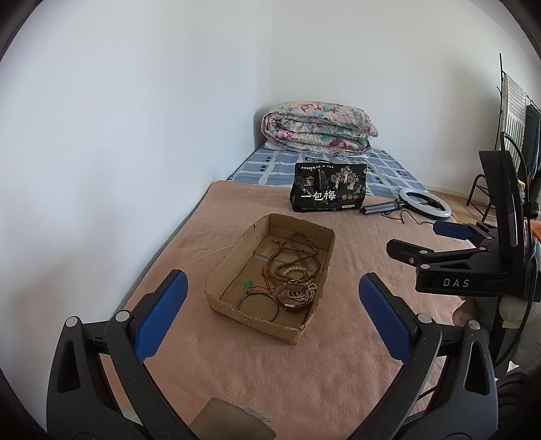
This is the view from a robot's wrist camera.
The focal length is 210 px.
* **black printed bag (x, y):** x=328, y=191
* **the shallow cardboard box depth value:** 38.6 cm
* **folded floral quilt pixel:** x=318, y=127
